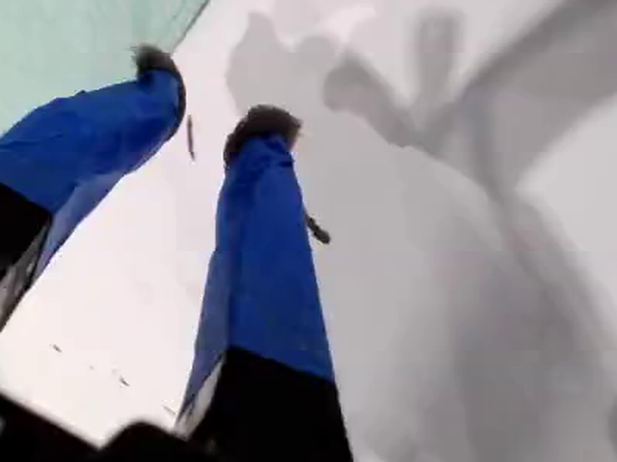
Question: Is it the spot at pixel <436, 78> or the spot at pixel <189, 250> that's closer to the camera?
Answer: spot at pixel <436, 78>

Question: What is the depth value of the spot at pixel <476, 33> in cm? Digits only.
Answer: 19.8

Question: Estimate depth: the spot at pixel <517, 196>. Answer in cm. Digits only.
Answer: 20.1

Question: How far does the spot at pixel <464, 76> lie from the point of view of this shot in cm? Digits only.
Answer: 20.3

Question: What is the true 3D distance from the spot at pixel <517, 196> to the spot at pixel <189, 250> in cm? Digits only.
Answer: 12.6

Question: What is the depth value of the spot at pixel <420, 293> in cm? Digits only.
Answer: 22.6

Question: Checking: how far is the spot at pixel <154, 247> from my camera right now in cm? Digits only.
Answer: 29.2

